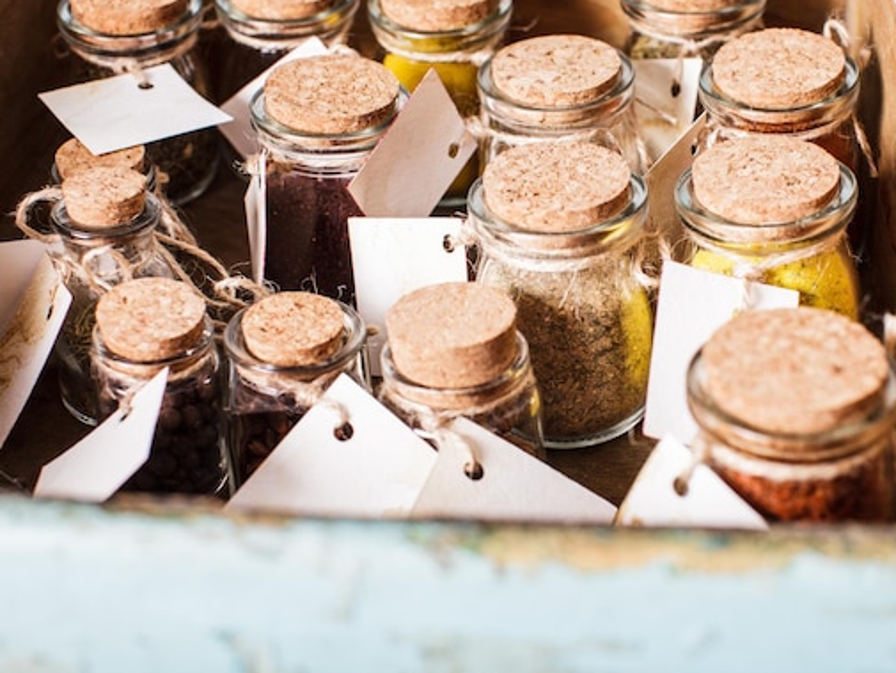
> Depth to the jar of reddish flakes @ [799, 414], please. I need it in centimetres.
approximately 49.4cm
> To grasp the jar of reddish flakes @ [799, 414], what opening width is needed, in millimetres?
approximately 52mm
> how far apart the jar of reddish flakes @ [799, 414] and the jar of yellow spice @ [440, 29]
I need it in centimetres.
approximately 25.6cm
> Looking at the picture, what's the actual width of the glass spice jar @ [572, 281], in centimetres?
approximately 4.6cm
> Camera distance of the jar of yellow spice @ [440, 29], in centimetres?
approximately 69.6cm
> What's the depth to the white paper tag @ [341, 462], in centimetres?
approximately 55.0cm
